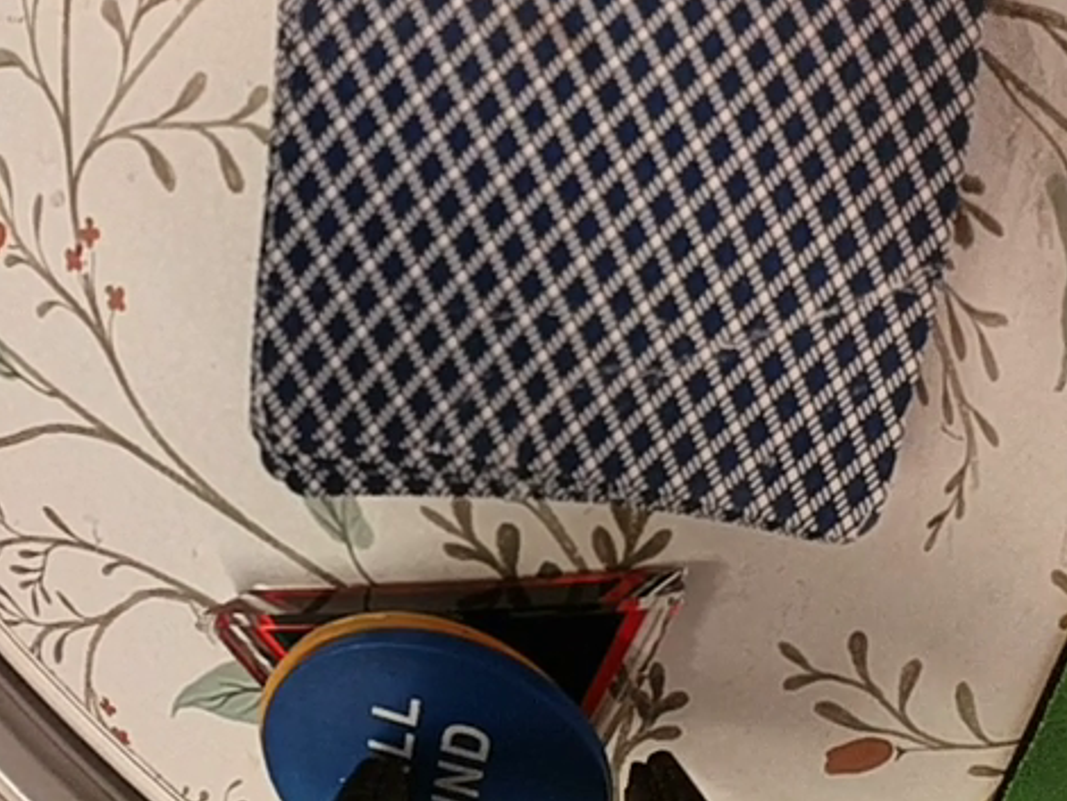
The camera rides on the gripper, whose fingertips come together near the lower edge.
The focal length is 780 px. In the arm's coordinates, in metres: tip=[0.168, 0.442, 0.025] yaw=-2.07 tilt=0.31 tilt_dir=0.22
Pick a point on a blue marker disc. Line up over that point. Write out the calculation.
Blue marker disc: at (505, 754)
Where the gripper would land: (515, 788)
Error right in the image ≈ 0.000 m
Error up in the image ≈ 0.009 m
Image right, in the arm's axes = (cos(yaw), sin(yaw)) = (cos(-2.07), sin(-2.07)) = (-0.479, -0.878)
Image up, in the arm's axes = (-sin(yaw), cos(yaw)) = (0.878, -0.479)
Move = error right · image right + error up · image up = 0.000 · (-0.479, -0.878) + 0.009 · (0.878, -0.479) = (0.008, -0.004) m
Target = tip + move = (0.168, 0.442) + (0.008, -0.004) = (0.176, 0.438) m
Length of the move = √(0.008² + (-0.004)²) = 0.009 m
Lined up already (within 0.02 m)? 0.009 < 0.02, so yes
